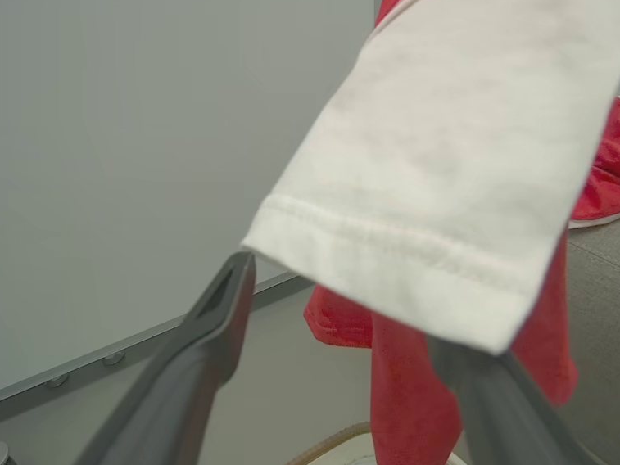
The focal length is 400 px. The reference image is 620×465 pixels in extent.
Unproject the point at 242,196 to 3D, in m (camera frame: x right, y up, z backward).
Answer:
(-0.112, 0.062, -0.681)

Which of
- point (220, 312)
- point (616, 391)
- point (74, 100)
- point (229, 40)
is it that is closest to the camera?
point (220, 312)

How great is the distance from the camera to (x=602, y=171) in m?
0.41

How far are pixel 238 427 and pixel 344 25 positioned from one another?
0.66 m

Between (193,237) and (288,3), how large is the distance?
0.39 meters

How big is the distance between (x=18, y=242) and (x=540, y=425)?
63.3cm

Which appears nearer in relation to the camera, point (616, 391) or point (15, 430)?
point (616, 391)

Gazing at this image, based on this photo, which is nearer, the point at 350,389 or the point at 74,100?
the point at 74,100

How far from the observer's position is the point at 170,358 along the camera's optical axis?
7.2 cm

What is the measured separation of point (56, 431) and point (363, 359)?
50.5 centimetres

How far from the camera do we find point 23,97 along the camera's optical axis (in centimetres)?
47.2

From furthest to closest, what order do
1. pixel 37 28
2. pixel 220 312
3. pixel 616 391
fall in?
pixel 37 28 → pixel 616 391 → pixel 220 312

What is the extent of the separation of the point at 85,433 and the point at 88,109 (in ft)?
1.59

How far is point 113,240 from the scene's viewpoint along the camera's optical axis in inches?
23.52

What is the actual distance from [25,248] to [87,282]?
9.6cm

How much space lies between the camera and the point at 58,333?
2.001ft

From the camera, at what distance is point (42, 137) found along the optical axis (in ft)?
1.64

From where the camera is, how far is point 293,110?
2.181ft

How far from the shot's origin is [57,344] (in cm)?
61.5

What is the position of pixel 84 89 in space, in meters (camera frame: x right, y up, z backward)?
(-0.279, 0.178, -0.502)

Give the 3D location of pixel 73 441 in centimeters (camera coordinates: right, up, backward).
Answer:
(-36.2, -32.1, -60.1)

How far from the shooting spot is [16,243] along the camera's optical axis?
0.53 metres

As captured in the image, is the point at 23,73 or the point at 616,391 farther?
the point at 23,73
